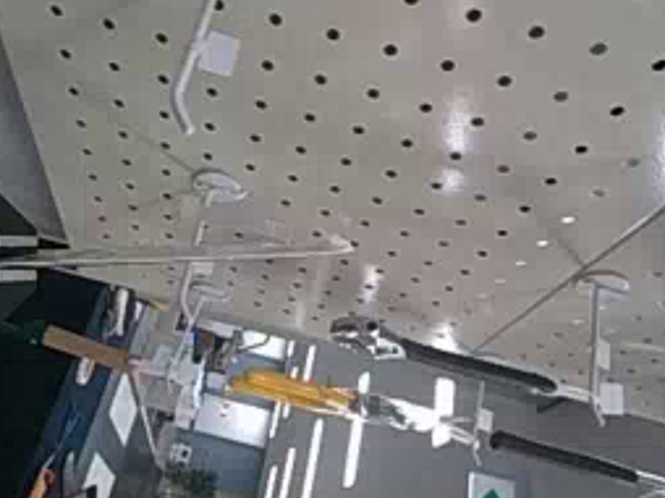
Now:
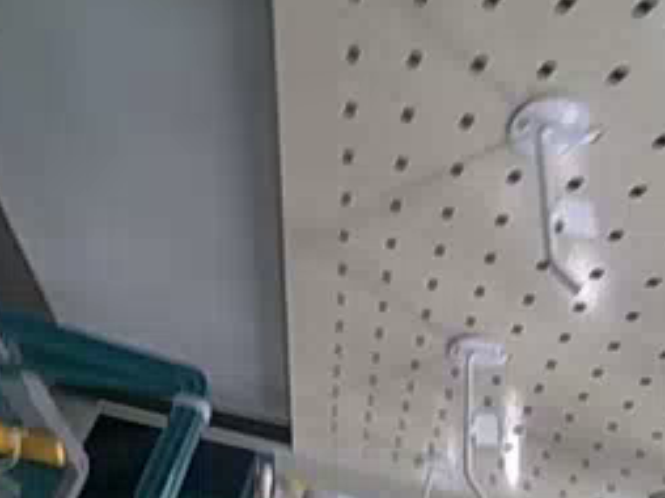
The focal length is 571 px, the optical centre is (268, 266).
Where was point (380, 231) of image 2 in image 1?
[101, 53]
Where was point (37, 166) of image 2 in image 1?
out of view
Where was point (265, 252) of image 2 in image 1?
[7, 66]
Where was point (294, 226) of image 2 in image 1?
[11, 38]
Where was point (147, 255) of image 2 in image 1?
out of view
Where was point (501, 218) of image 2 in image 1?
hidden
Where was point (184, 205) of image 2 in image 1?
out of view
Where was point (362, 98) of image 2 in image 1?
out of view
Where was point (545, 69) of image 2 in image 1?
out of view
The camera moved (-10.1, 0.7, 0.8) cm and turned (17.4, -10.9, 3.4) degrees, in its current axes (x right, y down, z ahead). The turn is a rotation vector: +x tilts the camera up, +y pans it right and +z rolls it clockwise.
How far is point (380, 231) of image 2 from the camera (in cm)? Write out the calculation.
Match in image 1: (101, 53)
Lens distortion: small
Corrected for the turn = (101, 53) rotated by (-17.4, 10.9, -3.4) degrees = (215, 246)
Disparity in x = 215 − 380 = -165 px
Pixels from centre = 215 − 268 = -53 px
Depth = (focal length × move right − pixels from centre × move ahead) / disparity = (571 × (-10.1) − (-53) × 0.8) / (-165) = (-5767.1 − (-42.4)) / (-165) = -5724.7 / (-165) = 34.7 cm
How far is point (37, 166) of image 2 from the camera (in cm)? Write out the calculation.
Match in image 1: out of view, so can't triangulate
Estimated depth ≈ 43.0 cm
